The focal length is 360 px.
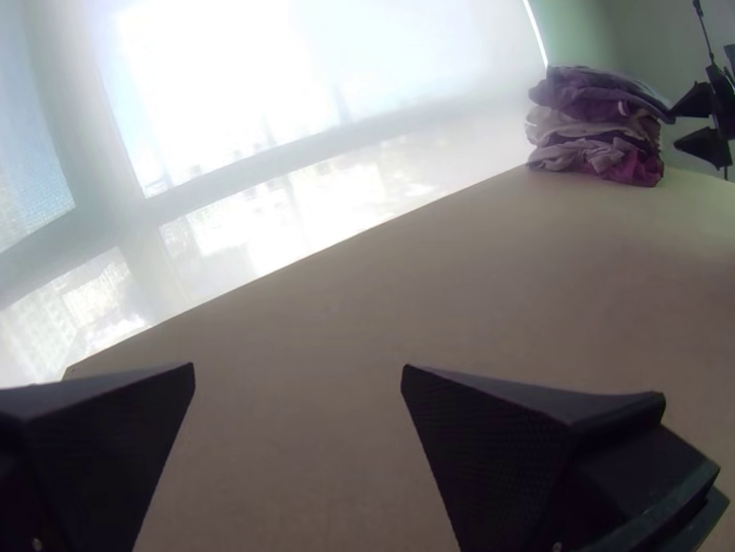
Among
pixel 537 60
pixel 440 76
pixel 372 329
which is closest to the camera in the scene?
pixel 372 329

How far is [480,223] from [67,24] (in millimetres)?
843

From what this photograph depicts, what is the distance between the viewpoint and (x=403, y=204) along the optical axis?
0.821 metres

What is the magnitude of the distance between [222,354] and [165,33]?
60.8 centimetres

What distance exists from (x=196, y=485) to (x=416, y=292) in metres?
0.278

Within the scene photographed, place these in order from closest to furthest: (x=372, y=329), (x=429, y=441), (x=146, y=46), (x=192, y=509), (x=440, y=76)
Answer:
(x=429, y=441) → (x=192, y=509) → (x=372, y=329) → (x=146, y=46) → (x=440, y=76)

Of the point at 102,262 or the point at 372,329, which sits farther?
the point at 102,262

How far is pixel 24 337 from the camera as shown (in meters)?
0.467

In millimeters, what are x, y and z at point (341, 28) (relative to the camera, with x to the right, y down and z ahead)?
(-29, -539, 638)

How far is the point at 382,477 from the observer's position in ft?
0.616

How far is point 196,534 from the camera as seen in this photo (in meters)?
0.157

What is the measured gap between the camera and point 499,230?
0.471 m

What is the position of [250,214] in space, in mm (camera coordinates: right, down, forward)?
(-226, -123, 663)

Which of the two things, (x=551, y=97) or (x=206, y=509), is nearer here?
(x=206, y=509)

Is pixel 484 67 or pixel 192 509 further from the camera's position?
pixel 484 67

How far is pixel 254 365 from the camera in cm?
31.6

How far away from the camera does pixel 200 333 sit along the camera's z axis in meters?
0.392

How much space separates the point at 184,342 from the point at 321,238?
16.42 inches

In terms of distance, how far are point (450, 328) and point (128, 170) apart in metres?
0.598

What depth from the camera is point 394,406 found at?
0.240m

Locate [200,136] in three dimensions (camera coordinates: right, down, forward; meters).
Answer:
(-0.301, -0.267, 0.574)

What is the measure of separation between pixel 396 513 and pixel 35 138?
2.532 feet

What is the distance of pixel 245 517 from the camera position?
0.170 meters
